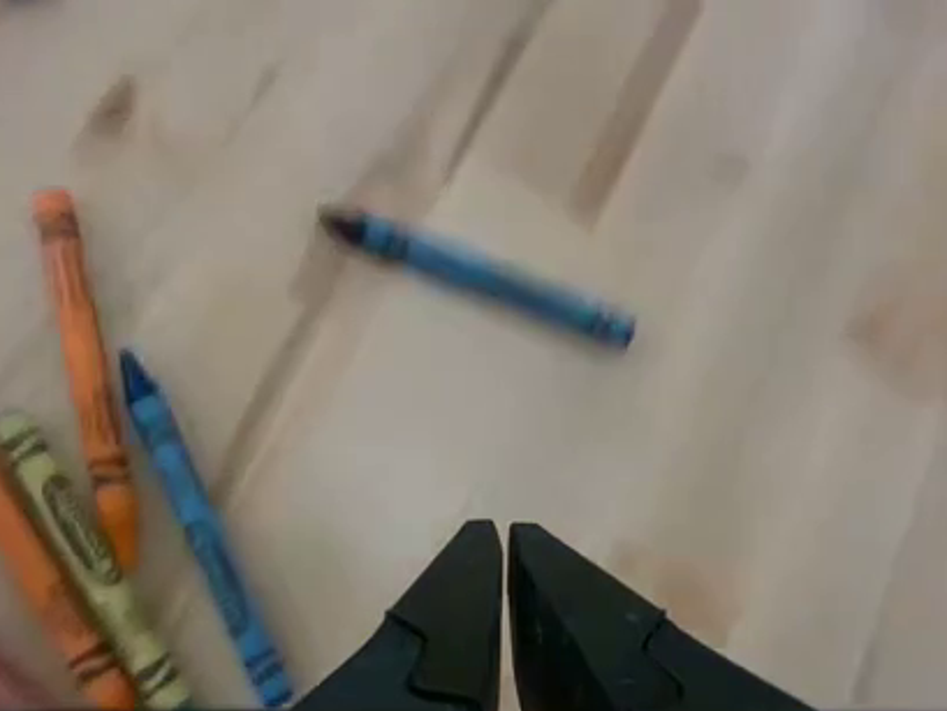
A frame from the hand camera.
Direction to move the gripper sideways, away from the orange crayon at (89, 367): right.
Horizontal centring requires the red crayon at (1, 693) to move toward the right.
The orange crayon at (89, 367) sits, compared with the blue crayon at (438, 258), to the left in the photo.
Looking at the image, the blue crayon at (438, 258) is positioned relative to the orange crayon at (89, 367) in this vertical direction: up.
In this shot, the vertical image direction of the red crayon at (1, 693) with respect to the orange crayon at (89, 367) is down.
